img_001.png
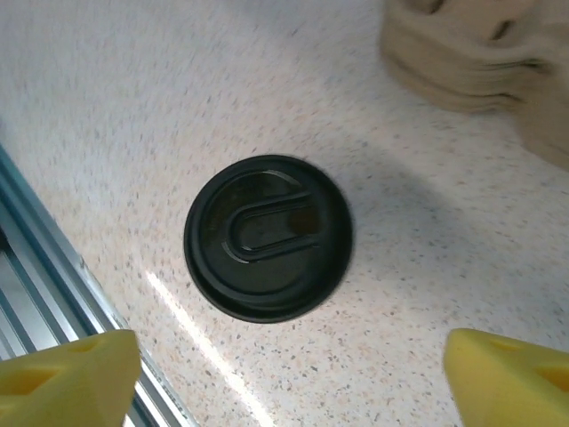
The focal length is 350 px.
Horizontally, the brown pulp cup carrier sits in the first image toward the right.
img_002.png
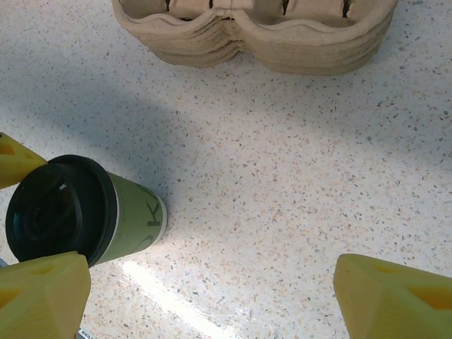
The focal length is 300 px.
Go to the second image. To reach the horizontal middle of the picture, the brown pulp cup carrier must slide left.
